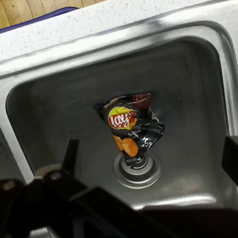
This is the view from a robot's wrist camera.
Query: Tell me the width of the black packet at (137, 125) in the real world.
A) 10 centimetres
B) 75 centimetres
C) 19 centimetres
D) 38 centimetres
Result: A) 10 centimetres
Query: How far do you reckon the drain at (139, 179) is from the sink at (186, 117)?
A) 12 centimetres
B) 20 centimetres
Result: B) 20 centimetres
